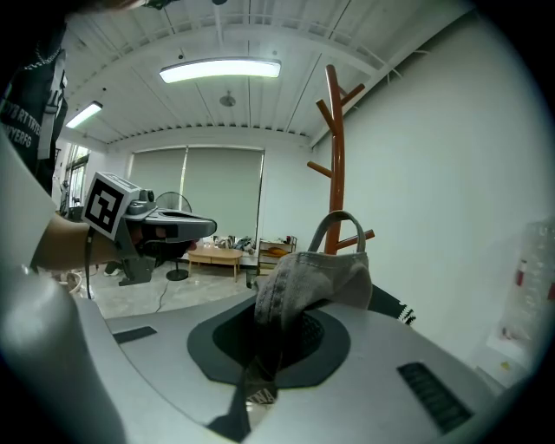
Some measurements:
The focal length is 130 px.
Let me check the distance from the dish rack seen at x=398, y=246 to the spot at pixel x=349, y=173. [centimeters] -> not in the image
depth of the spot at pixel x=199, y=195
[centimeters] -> 249 centimetres
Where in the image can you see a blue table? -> not in the image
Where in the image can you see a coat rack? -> x=336, y=157
